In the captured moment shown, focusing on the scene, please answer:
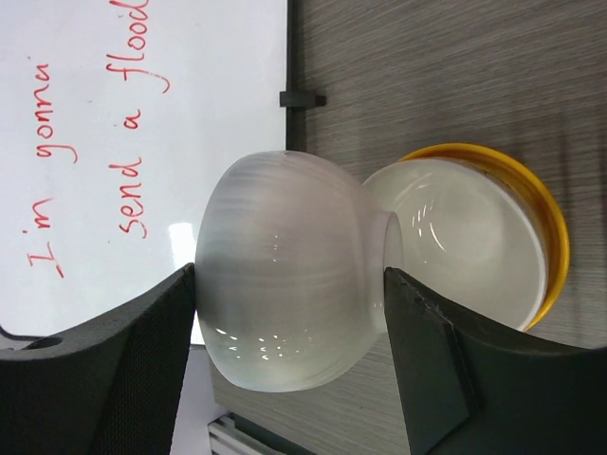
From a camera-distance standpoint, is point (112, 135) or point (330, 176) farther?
point (112, 135)

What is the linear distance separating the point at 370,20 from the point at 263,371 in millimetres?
277

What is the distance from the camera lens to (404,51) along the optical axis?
10.92 inches

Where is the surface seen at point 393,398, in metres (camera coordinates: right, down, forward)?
(0.079, 0.151, 0.330)

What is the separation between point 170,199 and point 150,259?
0.060 meters

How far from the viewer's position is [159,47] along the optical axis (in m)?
0.329

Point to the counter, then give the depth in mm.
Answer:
(455, 77), 257 mm

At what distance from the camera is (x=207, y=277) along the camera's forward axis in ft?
0.427

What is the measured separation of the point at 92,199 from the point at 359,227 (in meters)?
0.306

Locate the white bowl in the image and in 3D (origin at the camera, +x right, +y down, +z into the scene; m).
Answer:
(285, 228), at (-0.006, 0.000, 0.124)

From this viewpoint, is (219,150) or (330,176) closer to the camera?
(330,176)

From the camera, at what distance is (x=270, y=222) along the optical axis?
124 mm

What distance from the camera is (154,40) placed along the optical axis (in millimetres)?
329

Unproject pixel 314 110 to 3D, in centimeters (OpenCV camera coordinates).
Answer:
(0.9, -10.9, 34.0)

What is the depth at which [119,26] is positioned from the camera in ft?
1.081

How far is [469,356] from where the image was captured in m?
0.076

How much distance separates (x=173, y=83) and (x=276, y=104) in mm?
95

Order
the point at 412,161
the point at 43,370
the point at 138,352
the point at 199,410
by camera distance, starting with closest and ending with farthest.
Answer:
the point at 43,370 < the point at 138,352 < the point at 412,161 < the point at 199,410

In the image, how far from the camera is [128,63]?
33.2cm
